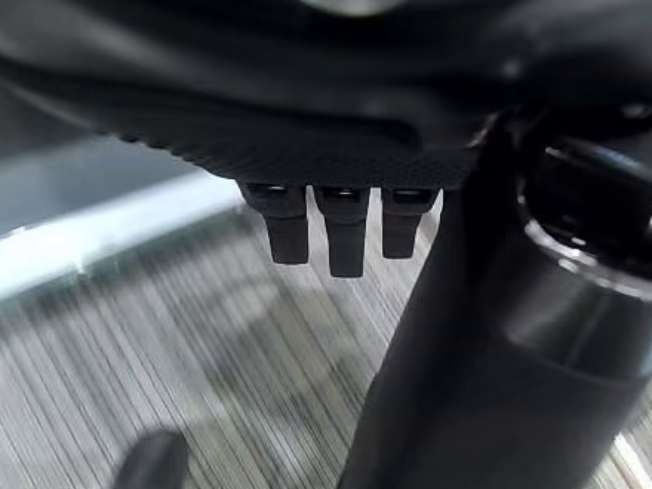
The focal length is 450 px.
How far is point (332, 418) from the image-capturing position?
0.617 meters

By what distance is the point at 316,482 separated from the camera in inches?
23.16

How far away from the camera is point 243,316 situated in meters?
0.639

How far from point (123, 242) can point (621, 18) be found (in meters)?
0.508

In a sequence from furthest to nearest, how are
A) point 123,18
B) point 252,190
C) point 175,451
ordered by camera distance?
point 175,451 > point 252,190 > point 123,18

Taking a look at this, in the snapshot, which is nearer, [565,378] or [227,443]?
[565,378]

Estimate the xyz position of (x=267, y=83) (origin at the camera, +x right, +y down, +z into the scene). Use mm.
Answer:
(-7, -19, 55)

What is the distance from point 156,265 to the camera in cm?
63.9

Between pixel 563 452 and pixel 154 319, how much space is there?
61.9 cm

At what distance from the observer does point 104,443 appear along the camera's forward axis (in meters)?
0.565

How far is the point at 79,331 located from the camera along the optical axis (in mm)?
598

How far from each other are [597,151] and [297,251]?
120 mm

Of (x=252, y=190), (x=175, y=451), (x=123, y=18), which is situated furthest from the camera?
(x=175, y=451)

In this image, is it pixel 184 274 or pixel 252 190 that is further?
pixel 184 274

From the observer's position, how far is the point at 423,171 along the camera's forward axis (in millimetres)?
73

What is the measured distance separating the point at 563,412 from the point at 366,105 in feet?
0.157

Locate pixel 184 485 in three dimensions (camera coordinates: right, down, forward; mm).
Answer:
(-171, 295, 561)

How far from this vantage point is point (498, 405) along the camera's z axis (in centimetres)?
5.7

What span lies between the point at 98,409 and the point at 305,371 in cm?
25.0

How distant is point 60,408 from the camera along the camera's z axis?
0.569 metres

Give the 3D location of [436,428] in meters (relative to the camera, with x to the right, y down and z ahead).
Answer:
(0.016, 0.027, 0.062)

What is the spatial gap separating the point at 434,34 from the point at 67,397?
2.122 feet

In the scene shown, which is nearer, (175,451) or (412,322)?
(412,322)
